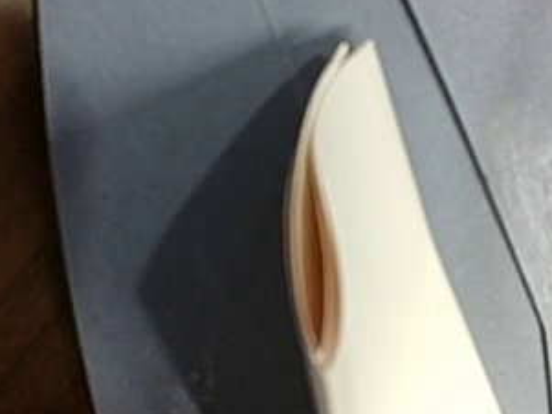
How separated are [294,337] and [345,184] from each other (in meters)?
0.024

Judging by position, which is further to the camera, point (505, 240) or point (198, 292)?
point (505, 240)

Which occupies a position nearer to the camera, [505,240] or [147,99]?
[147,99]

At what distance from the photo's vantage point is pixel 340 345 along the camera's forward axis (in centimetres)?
8.4

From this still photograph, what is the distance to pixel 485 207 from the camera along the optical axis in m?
0.099

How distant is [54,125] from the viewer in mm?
69

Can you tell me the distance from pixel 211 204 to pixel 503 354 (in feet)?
0.209

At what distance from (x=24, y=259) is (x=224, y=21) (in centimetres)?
3.8

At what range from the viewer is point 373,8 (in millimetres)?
83

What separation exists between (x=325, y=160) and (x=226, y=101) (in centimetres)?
1.5

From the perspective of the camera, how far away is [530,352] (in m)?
0.111

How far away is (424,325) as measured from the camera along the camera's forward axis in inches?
3.72

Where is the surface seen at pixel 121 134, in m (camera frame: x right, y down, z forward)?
(-0.019, -0.009, 0.072)

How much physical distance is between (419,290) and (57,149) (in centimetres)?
5.7

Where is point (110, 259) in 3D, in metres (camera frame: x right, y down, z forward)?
(-0.021, 0.006, 0.075)

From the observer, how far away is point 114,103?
71 millimetres

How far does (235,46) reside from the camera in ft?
0.250

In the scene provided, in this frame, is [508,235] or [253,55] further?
[508,235]

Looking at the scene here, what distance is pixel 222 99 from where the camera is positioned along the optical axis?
0.077 metres

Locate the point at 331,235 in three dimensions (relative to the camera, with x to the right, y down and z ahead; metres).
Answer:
(0.007, 0.004, 0.080)

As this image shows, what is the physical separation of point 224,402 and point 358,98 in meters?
0.047
